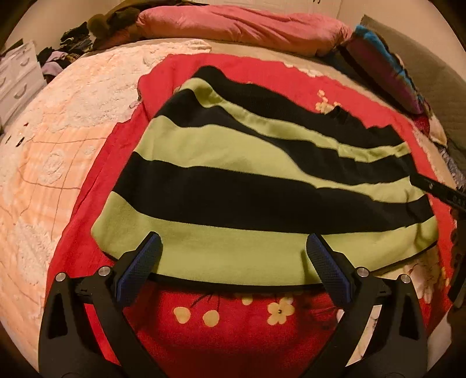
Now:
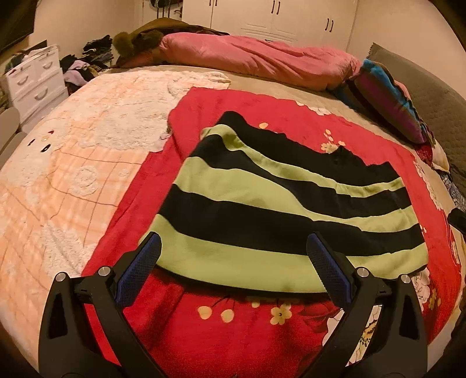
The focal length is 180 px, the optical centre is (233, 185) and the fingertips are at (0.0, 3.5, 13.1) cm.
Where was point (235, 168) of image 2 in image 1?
[210, 125]
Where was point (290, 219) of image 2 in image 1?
[286, 186]
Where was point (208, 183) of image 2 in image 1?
[175, 145]
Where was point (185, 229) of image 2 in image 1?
[148, 208]
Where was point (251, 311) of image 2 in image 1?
[241, 309]
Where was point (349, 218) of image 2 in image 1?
[357, 185]
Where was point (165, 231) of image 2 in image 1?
[123, 213]
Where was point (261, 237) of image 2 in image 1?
[248, 213]
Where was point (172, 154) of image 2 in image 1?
[141, 121]
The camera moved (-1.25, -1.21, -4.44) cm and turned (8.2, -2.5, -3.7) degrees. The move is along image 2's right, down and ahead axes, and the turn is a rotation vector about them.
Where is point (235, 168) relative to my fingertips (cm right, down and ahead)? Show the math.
Same point in image 1: (210, 125)
Lens distortion: too large to triangulate
Estimated depth ≈ 19.6 cm
Right of the camera = (x - centre x) * depth / focal length = (235 - 233) * 19.6 / 180 = 0.2 cm
Down from the camera = (y - centre y) * depth / focal length = (168 - 185) * 19.6 / 180 = -1.9 cm
From the fingertips = (right, down, depth) - fingertips = (0.2, -1.9, 19.6) - (0.0, 3.5, 13.1) = (0.2, -5.4, 6.5) cm
Between the fingers? no
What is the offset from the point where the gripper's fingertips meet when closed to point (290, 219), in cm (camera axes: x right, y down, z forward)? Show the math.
Same point in image 1: (286, 186)
Lens distortion: small
Corrected for the turn = (286, 186) rotated by (-8.2, 2.5, 3.7) degrees = (294, 216)
Disparity in x = 294 - 290 = 4 px, too small to triangulate
Estimated depth ≈ 16.7 cm
Right of the camera ≈ 5.6 cm
Down from the camera ≈ 3.3 cm
From the fingertips = (right, down, depth) - fingertips = (5.6, 3.3, 16.7) - (0.0, 3.5, 13.1) = (5.6, -0.2, 3.6) cm
Between the fingers? no
